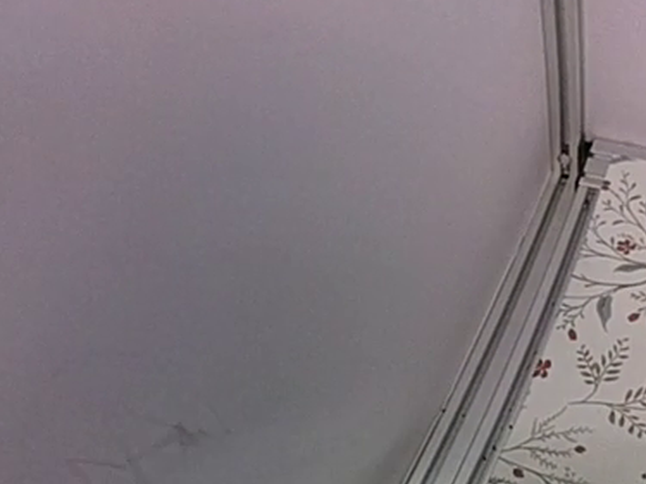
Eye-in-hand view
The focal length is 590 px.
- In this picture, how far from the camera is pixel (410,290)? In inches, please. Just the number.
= 13.6
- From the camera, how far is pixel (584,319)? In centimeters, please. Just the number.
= 40.6
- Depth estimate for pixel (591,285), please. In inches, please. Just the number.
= 16.7
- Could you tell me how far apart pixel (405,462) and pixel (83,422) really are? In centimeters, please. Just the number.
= 29.2
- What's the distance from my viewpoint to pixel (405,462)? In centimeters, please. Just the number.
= 40.6
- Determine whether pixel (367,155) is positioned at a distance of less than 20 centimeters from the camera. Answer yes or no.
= No.
